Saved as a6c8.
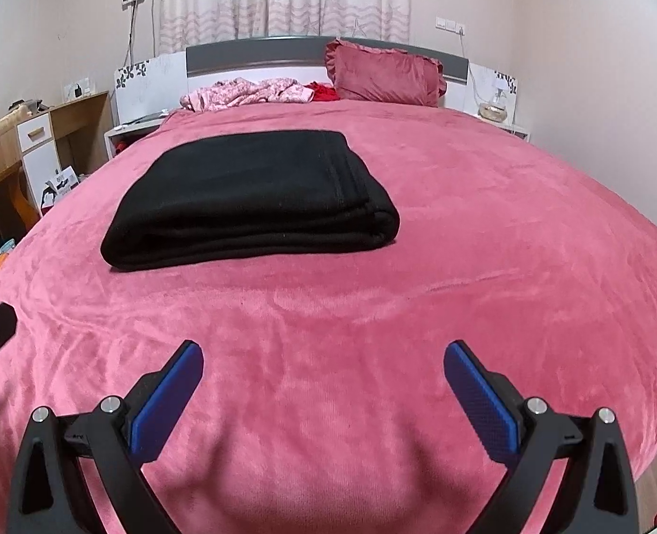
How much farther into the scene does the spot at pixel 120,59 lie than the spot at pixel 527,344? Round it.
94 centimeters

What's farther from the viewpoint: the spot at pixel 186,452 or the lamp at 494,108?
the lamp at 494,108

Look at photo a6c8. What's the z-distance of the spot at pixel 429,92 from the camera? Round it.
134 centimeters

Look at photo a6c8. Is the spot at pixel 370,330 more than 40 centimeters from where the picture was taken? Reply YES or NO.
NO

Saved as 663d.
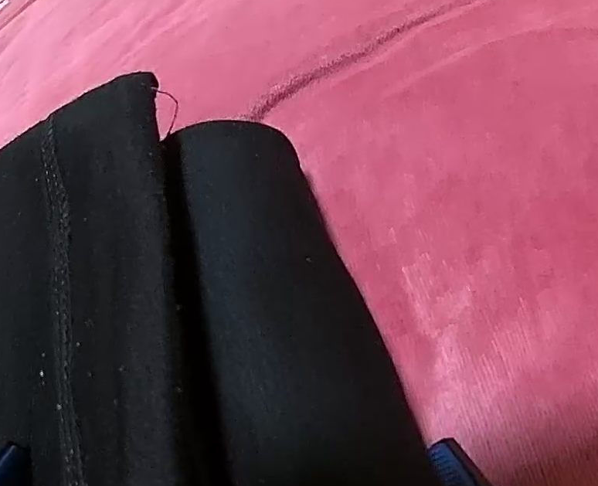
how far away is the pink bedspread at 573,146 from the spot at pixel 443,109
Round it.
4 centimeters

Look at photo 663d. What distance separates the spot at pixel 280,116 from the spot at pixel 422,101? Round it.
5 centimeters

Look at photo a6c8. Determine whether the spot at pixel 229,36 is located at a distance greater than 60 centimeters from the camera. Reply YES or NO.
YES

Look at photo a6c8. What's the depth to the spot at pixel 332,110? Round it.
89 centimeters

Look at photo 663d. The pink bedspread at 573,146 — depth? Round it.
12 centimeters

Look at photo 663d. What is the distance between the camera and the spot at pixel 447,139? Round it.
14 centimeters

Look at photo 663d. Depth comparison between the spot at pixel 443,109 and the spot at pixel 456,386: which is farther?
the spot at pixel 443,109

